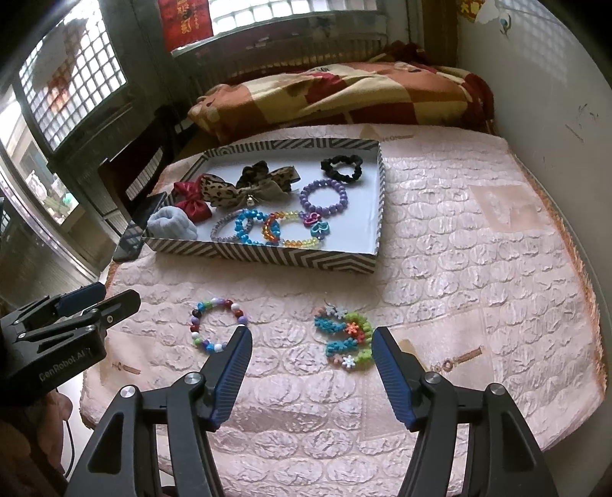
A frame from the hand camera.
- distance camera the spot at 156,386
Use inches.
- Approximately 7.9 in.
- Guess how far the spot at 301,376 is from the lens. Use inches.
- Approximately 7.6 in.
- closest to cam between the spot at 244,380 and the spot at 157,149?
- The spot at 244,380.
